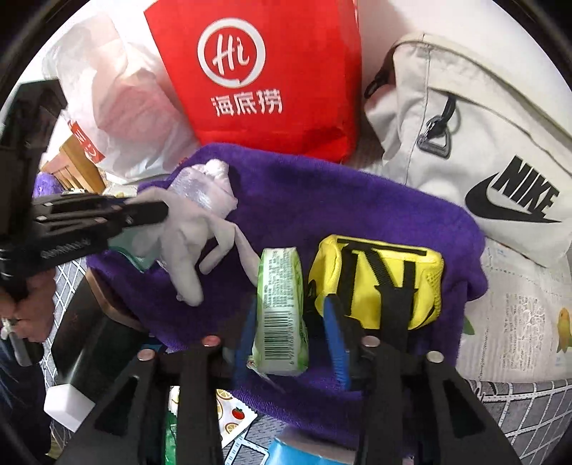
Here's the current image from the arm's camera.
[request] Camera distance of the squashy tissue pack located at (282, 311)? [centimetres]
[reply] 10.7
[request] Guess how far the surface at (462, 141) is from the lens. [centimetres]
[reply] 13.3
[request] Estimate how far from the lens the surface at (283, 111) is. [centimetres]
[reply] 20.3
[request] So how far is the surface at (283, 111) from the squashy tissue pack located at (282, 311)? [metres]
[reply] 0.199
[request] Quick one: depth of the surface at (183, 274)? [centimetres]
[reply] 15.7
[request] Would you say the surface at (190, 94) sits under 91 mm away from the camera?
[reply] No
